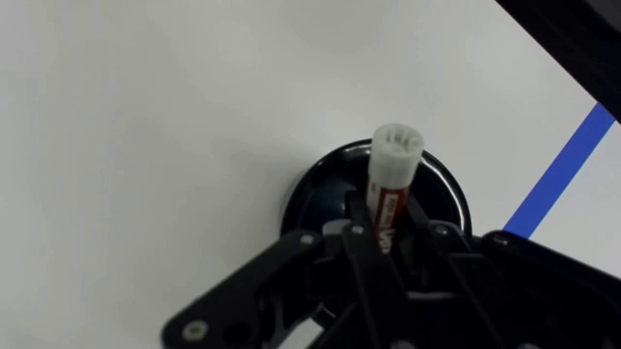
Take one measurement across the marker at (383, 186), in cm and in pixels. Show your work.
Real size ≈ 1.6 cm
Endpoints: (367, 184), (409, 190)
Apparent size = √((409 - 367)² + (190 - 184)²) = 42 px
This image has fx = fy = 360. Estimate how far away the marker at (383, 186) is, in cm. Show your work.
Distance from the camera = focal length × real size / apparent size = 360 × 1.6 / 42 = 13.7 cm
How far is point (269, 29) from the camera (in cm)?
27.4
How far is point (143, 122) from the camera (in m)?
0.26
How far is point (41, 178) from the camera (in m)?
0.25
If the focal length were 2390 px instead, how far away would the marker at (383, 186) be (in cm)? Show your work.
Distance from the camera = focal length × real size / apparent size = 2390 × 1.6 / 42 = 91.0 cm
